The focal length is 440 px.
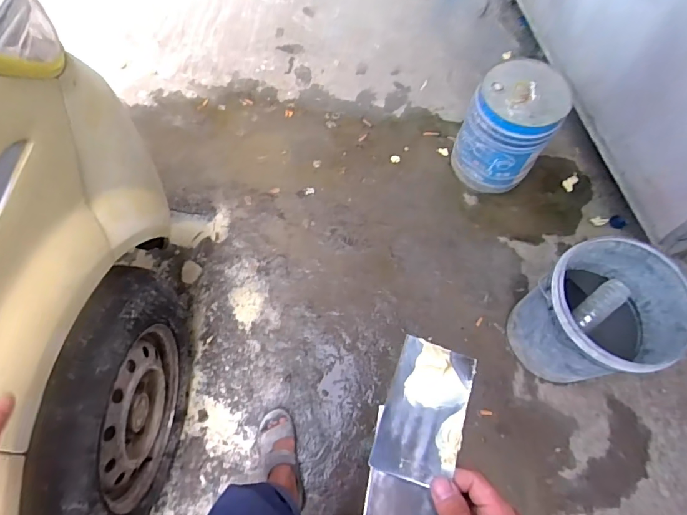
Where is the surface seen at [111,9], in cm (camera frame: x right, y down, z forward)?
(-104.5, -111.4, 192.3)

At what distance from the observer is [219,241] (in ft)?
4.88

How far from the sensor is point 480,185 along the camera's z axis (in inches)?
62.56

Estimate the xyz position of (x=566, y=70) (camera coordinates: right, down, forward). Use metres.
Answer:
(0.772, -0.649, 1.572)

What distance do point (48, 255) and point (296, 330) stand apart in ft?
2.81

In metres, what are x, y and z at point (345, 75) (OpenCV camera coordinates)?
(0.005, -0.744, 1.804)

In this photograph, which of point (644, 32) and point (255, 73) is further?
point (255, 73)

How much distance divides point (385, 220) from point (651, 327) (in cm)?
80.8

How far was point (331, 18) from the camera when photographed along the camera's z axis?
73.08 inches

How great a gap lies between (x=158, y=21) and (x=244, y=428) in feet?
5.74

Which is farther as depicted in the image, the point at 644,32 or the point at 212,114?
the point at 212,114

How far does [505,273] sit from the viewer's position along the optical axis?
58.19 inches

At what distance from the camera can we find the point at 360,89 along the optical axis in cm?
178.9

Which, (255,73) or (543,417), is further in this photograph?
(255,73)

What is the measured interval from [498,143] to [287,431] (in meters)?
1.07

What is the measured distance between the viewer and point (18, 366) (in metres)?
0.52

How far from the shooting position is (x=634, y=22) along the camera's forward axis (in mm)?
1271

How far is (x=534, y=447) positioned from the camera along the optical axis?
1.30 metres

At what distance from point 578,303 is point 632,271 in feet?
0.51

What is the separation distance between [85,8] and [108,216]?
1790mm

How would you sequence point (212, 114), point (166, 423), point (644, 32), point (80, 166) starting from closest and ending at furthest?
1. point (80, 166)
2. point (166, 423)
3. point (644, 32)
4. point (212, 114)

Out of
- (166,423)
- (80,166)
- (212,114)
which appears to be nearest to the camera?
(80,166)

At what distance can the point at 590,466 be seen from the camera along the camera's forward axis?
4.246 ft
